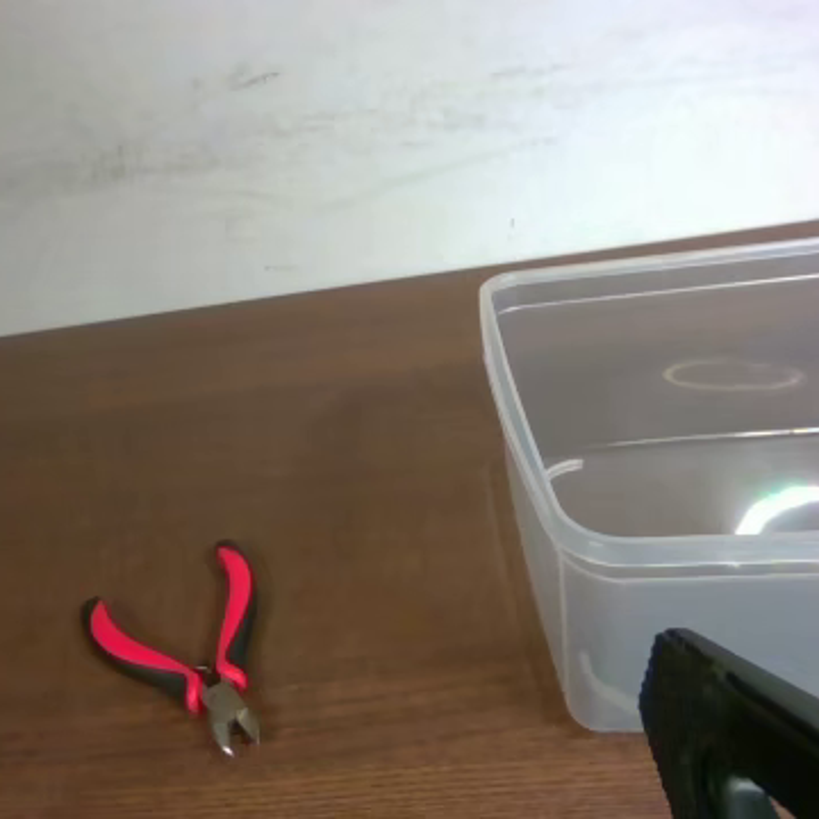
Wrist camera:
Q: Estimate the left/right move needed to align the gripper with the container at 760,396. Report lengths in cm. Tell me briefly.
A: Around 22.7 centimeters right.
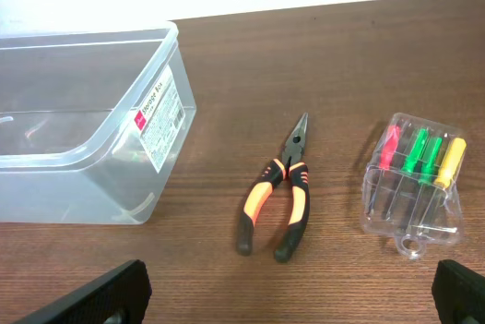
Q: Estimate the left/right move needed to align the gripper with the container at 97,106. Report lengths in cm. Tell me briefly.
A: Around 24.6 centimeters left.
